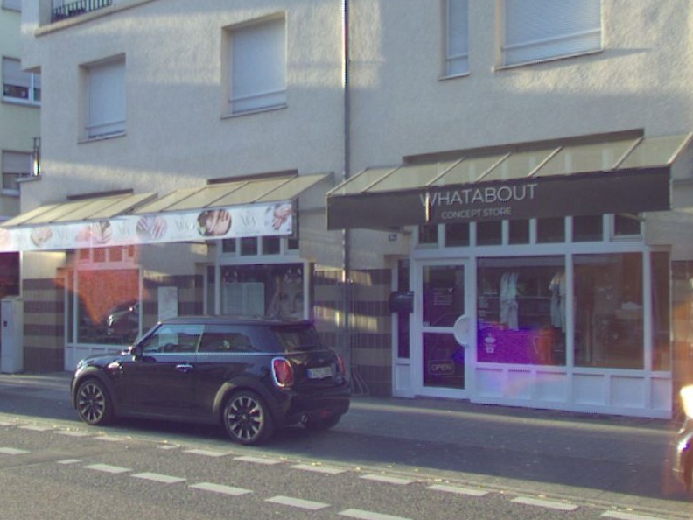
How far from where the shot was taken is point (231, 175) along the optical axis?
15766 millimetres

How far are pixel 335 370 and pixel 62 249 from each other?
803 cm

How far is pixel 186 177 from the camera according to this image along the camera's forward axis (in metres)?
16.3

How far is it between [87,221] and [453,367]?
7.10 meters

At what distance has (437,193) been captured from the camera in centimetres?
1222

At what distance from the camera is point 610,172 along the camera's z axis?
12.7 meters

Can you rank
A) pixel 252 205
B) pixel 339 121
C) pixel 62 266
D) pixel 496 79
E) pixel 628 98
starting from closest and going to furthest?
pixel 628 98 → pixel 496 79 → pixel 339 121 → pixel 252 205 → pixel 62 266

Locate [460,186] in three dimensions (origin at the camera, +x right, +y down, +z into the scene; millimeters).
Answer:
(1462, -935, 12097)

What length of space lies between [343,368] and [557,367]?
5.41 meters

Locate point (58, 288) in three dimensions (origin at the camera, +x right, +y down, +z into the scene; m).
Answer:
(-6.23, 0.59, 18.19)

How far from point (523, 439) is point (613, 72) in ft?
16.6

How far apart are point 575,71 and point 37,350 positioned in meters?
12.2

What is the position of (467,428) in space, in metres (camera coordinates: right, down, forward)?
(1.47, 2.06, 11.34)

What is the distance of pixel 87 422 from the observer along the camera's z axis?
10866 mm

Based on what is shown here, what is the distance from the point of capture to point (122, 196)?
17285mm

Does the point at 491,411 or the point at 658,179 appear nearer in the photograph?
the point at 658,179

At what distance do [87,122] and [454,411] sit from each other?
399 inches

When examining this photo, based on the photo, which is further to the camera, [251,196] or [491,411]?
[251,196]

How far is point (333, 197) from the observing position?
1464 centimetres

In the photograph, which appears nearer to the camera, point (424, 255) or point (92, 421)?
point (92, 421)

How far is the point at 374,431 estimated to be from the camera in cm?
1106

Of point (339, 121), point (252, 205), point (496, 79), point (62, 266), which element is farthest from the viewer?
point (62, 266)

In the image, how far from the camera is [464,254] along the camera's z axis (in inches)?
541
